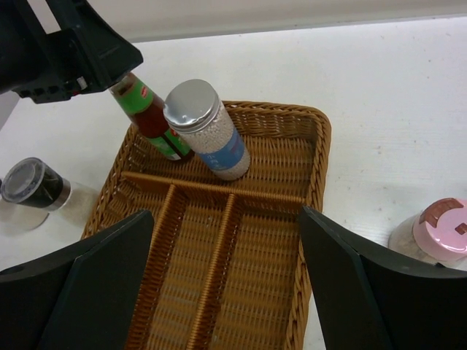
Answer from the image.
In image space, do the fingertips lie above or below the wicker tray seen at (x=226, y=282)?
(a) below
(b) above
b
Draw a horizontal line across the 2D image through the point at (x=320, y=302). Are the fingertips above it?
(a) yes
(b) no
a
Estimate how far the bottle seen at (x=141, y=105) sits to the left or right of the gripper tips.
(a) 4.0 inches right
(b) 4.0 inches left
b
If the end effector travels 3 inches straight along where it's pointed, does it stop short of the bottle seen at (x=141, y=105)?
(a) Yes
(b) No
a
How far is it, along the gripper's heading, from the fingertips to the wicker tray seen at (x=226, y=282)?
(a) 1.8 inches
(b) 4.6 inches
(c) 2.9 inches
a
